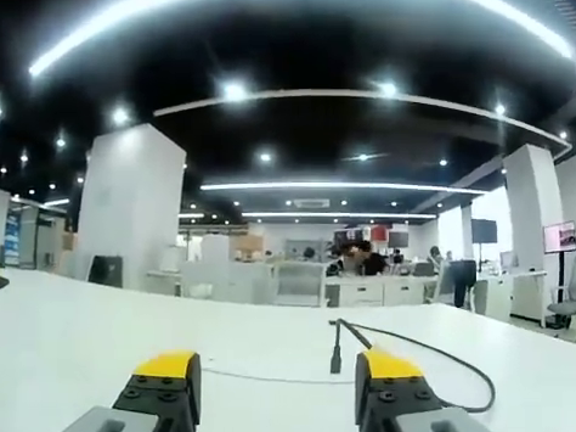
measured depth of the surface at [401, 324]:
60.6 cm
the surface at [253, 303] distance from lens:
116.6 cm
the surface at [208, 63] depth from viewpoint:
231.1 cm
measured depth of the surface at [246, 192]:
513.5 cm
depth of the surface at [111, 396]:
18.9 cm
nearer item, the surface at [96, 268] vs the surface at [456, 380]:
the surface at [456, 380]
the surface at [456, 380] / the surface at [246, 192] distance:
505.2 cm
